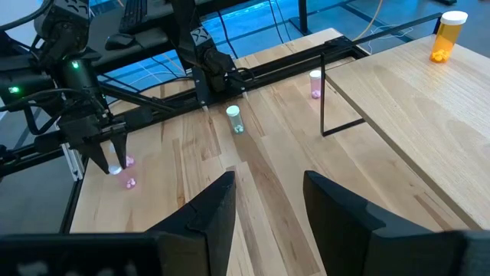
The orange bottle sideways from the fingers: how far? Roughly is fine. right by 10 inches
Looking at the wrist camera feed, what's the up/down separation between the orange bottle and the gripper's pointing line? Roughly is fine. up by 3 inches
